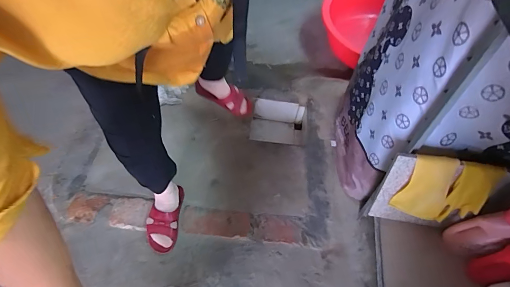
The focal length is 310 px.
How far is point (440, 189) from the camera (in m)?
0.80
